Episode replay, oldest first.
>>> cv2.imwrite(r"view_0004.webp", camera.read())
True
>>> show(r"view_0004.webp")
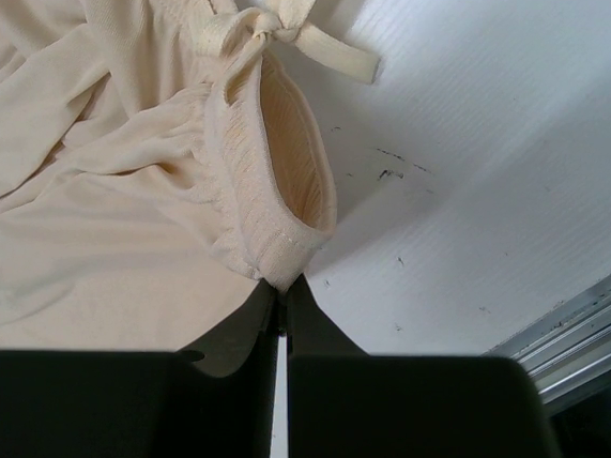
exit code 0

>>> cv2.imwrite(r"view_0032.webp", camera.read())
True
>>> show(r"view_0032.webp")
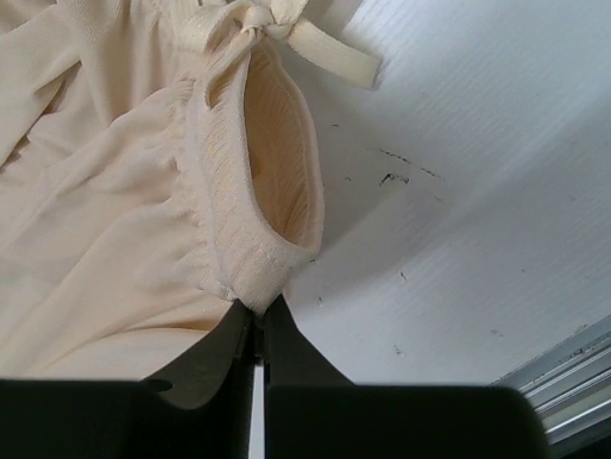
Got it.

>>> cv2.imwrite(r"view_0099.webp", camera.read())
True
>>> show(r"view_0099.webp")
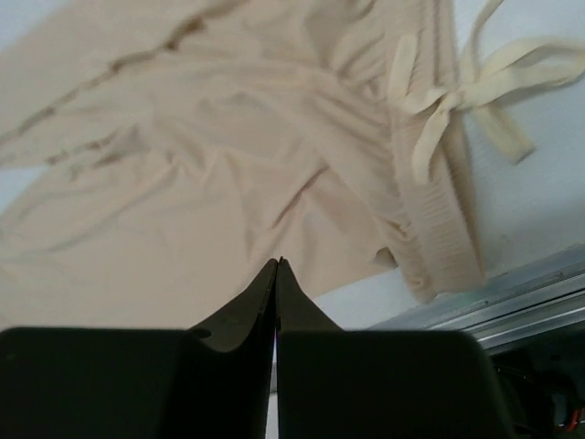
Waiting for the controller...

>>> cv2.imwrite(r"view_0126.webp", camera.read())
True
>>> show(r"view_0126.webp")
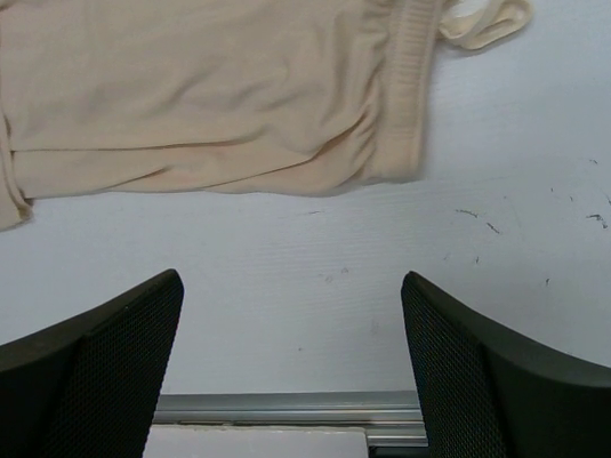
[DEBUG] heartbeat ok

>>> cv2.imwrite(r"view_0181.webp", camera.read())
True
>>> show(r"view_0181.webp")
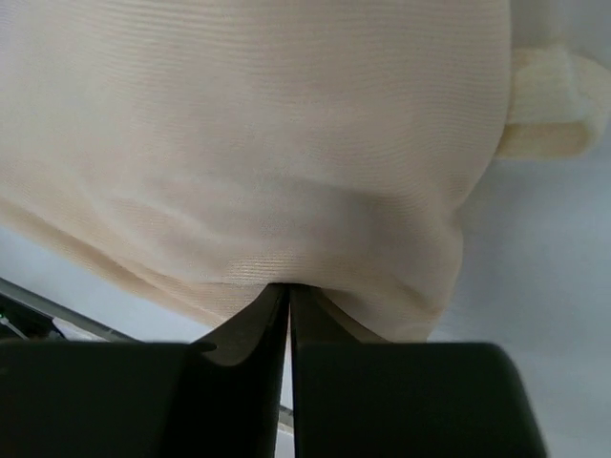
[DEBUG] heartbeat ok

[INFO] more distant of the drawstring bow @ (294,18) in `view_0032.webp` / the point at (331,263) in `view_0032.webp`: the point at (331,263) in `view_0032.webp`
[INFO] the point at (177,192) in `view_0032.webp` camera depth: 25.6 centimetres
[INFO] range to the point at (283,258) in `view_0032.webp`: 13.0 centimetres
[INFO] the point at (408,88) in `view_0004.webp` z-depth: 22.1 centimetres
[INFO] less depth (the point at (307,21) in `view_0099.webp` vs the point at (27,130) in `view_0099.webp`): the point at (307,21) in `view_0099.webp`
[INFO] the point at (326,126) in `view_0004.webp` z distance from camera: 24.0 centimetres
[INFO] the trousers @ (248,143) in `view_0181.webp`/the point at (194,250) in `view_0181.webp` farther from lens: the point at (194,250) in `view_0181.webp`
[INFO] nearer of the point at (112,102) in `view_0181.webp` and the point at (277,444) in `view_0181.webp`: the point at (277,444) in `view_0181.webp`
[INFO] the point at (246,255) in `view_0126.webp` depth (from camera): 37.4 centimetres
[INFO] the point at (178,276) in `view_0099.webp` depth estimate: 39.2 centimetres
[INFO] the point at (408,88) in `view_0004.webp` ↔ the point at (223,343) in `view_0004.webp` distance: 18.3 centimetres
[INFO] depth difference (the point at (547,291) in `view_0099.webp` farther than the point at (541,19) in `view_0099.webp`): 5.1 centimetres
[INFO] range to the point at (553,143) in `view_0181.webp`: 8.7 centimetres
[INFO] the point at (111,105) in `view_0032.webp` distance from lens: 24.9 centimetres
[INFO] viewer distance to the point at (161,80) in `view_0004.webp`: 24.6 centimetres
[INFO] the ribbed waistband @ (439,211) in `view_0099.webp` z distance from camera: 22.8 centimetres
